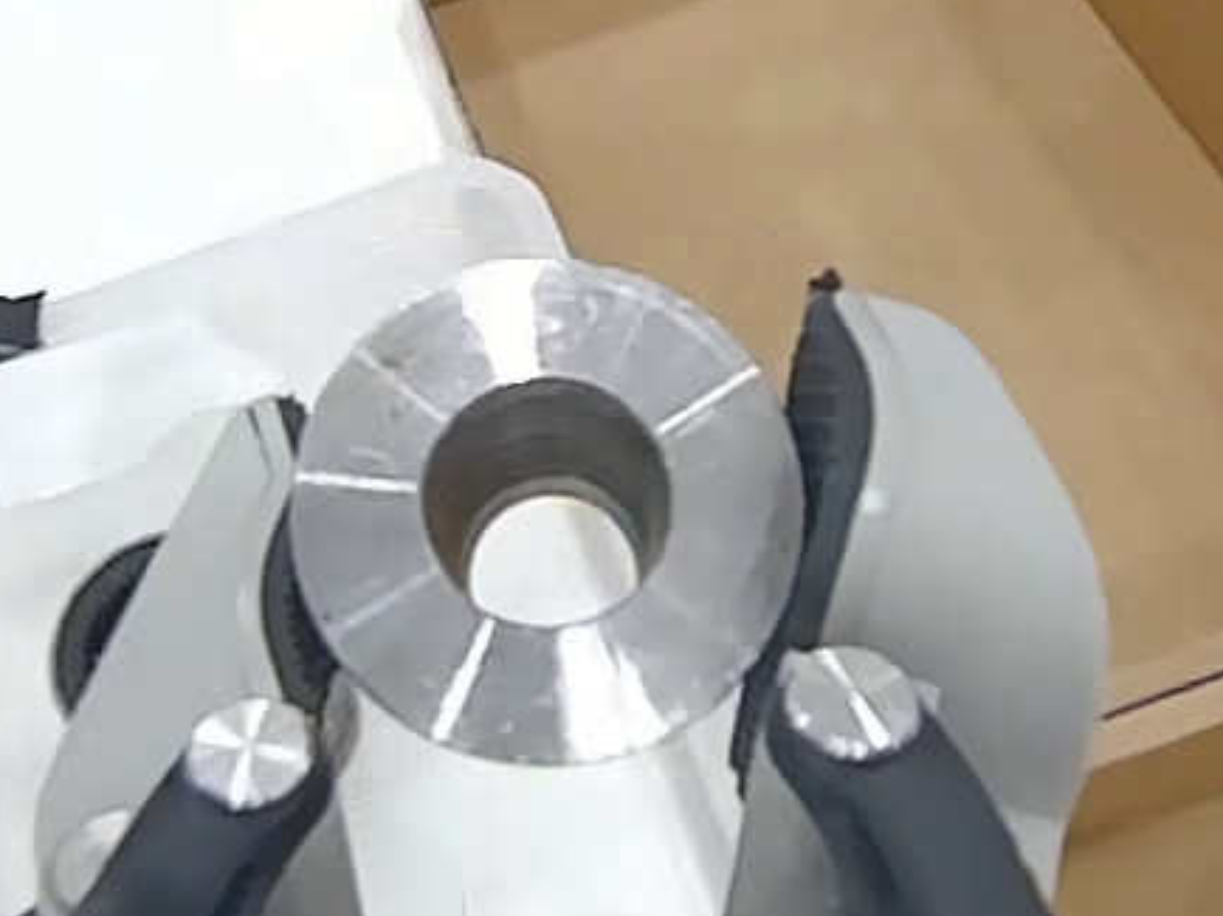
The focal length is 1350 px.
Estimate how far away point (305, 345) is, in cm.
33.5
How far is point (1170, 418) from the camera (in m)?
0.357
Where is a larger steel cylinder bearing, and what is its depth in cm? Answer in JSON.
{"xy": [674, 404], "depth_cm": 11.3}
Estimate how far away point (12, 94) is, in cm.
48.2
